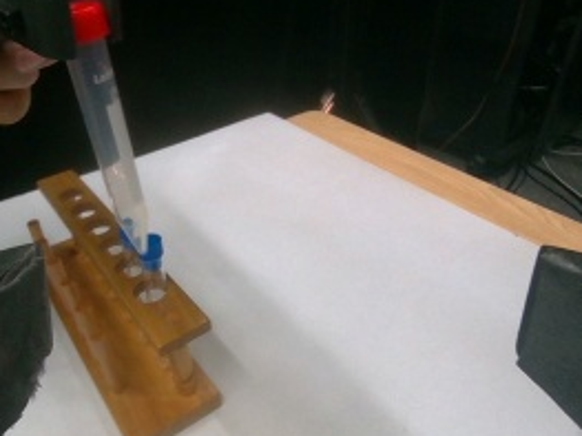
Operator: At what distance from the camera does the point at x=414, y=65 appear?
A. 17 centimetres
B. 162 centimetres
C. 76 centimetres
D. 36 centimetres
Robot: B. 162 centimetres
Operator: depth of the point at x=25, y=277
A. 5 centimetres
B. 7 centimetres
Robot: B. 7 centimetres
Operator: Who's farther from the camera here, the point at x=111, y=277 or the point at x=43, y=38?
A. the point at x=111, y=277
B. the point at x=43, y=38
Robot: A. the point at x=111, y=277
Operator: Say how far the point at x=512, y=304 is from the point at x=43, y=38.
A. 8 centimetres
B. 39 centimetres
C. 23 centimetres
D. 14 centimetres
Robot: B. 39 centimetres
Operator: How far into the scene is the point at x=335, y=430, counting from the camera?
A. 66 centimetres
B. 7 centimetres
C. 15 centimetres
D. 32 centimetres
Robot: D. 32 centimetres
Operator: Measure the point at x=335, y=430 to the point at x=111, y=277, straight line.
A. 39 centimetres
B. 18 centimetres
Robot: B. 18 centimetres
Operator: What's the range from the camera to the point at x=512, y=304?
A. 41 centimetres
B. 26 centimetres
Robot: A. 41 centimetres
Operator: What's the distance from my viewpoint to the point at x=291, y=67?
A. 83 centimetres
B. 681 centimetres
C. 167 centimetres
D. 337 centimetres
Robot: C. 167 centimetres
